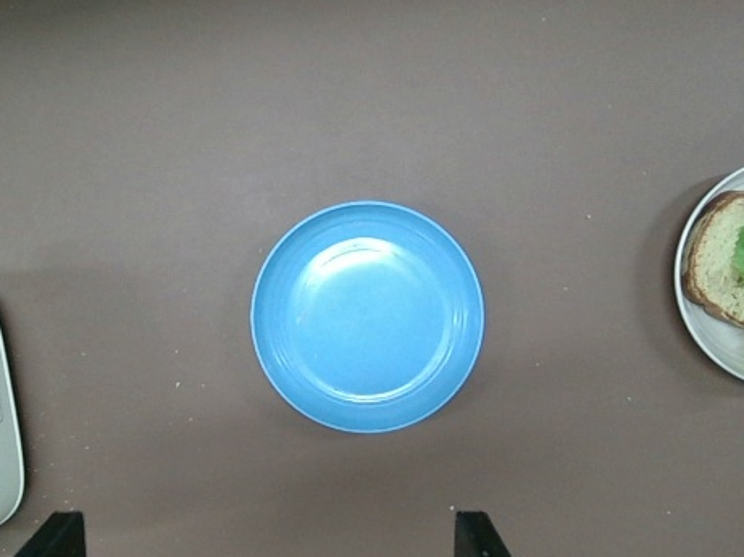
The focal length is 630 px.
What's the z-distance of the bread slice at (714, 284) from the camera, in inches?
approximately 20.7 in
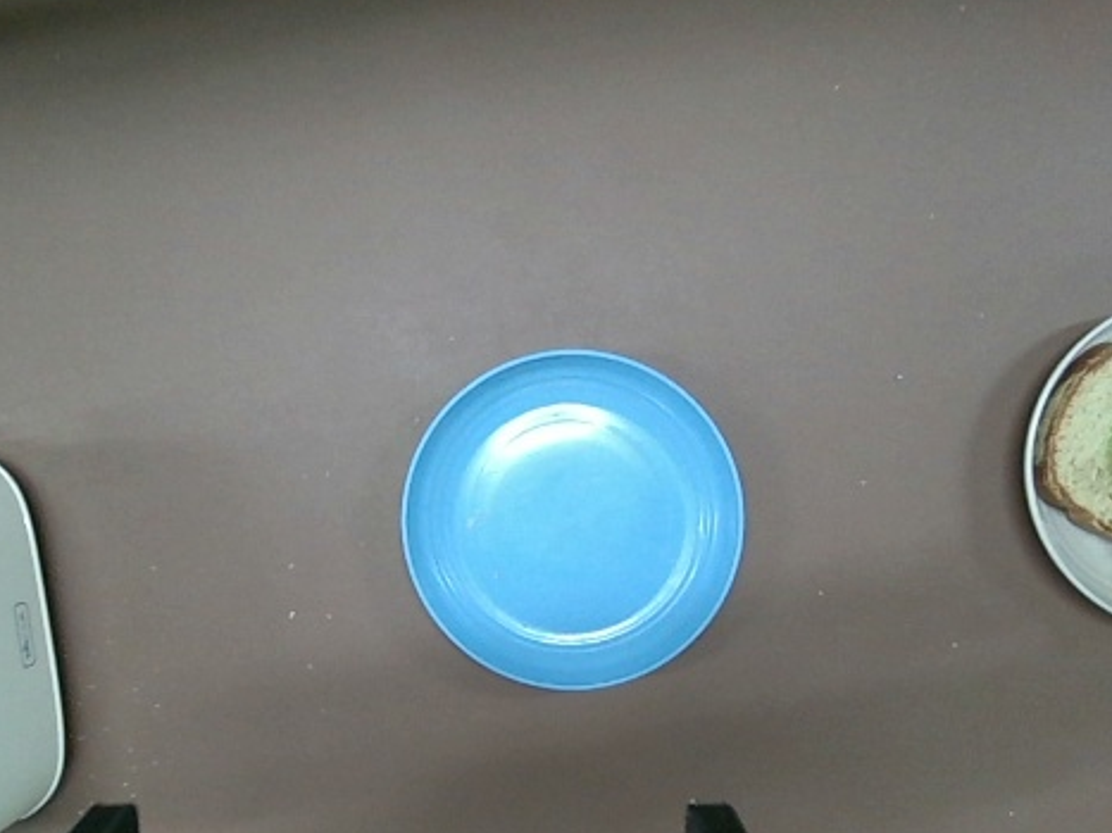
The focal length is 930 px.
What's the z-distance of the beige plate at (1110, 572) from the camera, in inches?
approximately 21.3 in
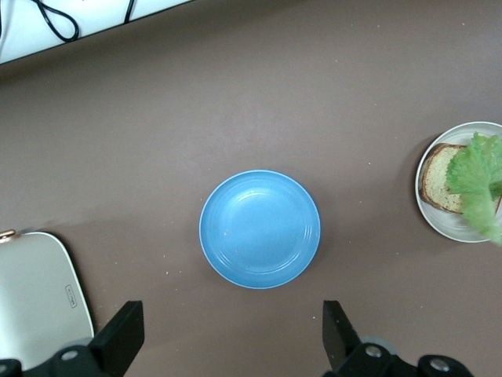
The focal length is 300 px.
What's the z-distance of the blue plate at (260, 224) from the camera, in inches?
approximately 20.2 in
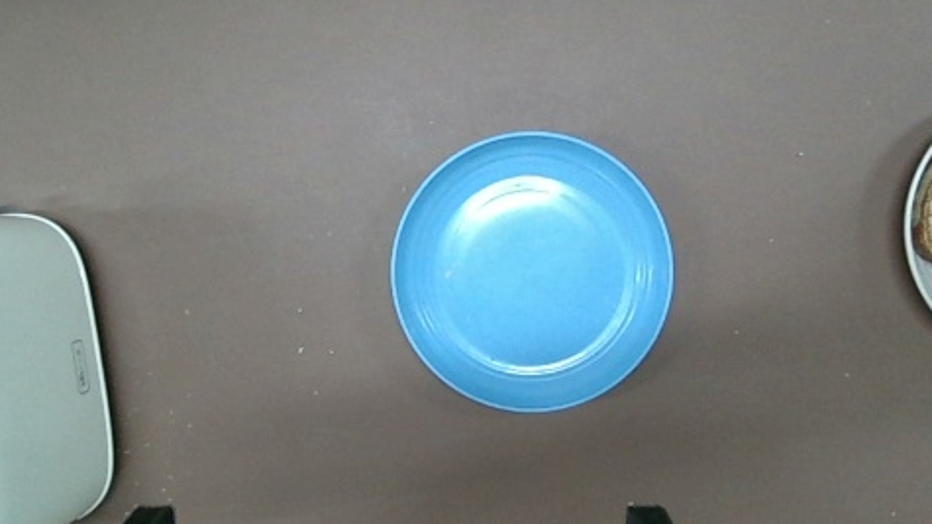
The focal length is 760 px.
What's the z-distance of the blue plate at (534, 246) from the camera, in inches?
approximately 21.8 in
